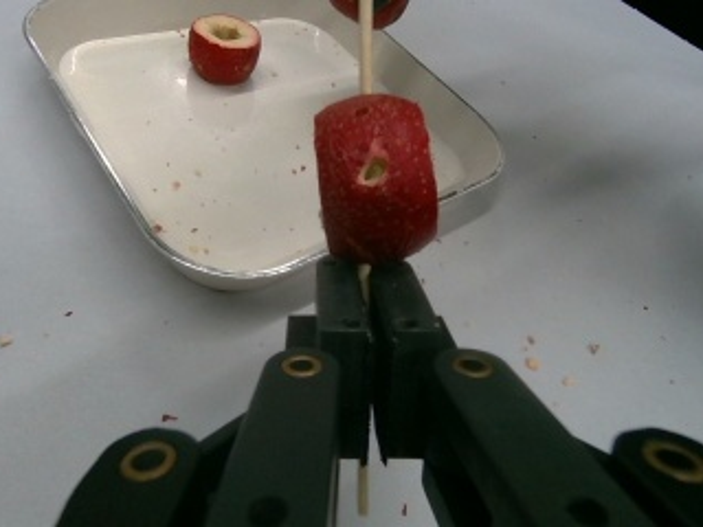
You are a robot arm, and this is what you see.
If you measured from the camera, would point 495,75 or point 45,178 be closer?
point 45,178
Tell me the distance between the camera and point 552,260.
about 19.8 cm
Point 651,398 nearer to the lens than point 159,374? True or false?
false
Report the depth value at point 95,409.
about 11.2 cm
Determine whether point 18,130 is positioned at a distance of less than 6 cm from the camera. True or false?
false
